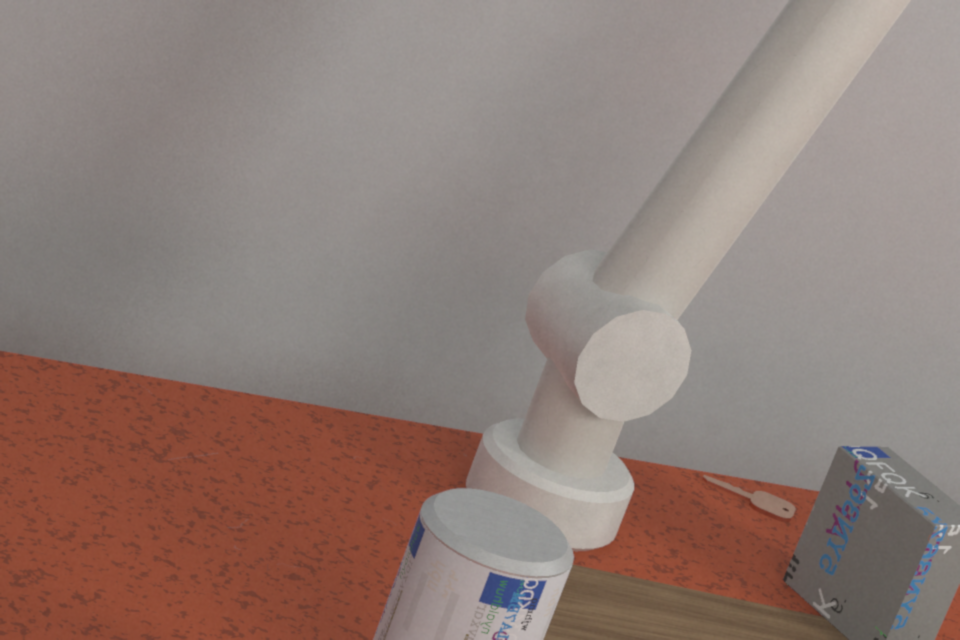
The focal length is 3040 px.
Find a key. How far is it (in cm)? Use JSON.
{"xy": [758, 501], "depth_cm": 167.0}
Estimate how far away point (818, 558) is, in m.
1.568
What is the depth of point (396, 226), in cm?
173.9
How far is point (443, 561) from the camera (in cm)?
122.2
